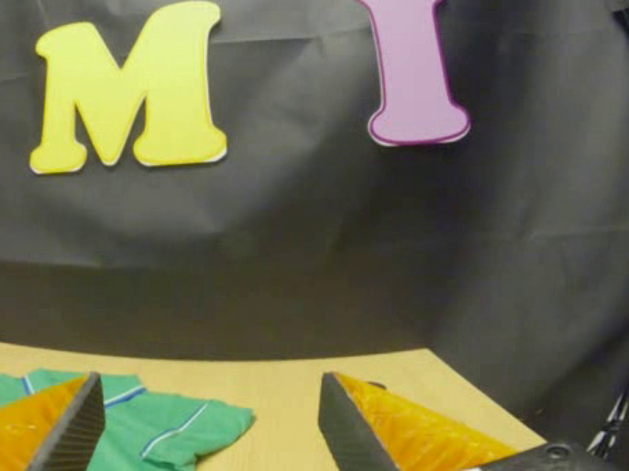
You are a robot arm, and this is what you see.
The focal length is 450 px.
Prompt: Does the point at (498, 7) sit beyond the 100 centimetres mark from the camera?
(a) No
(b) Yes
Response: a

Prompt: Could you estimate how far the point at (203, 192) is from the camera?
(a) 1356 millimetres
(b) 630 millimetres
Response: b

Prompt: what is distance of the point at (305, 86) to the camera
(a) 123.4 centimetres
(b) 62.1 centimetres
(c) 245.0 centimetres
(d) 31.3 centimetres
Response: b

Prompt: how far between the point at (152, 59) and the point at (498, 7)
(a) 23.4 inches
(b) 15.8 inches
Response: a

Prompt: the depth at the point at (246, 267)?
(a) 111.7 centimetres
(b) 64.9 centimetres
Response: b

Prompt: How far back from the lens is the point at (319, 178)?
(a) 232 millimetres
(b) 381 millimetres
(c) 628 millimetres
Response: c

